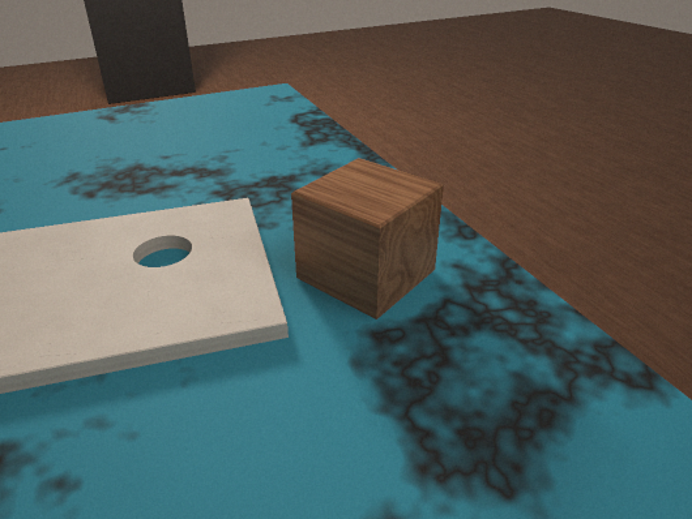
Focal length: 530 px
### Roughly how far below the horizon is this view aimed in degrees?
34°

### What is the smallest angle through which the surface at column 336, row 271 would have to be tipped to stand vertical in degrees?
0°

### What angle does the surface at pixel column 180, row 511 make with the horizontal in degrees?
0°

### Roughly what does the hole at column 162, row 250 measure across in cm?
3.1 centimeters

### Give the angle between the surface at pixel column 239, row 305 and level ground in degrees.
0°

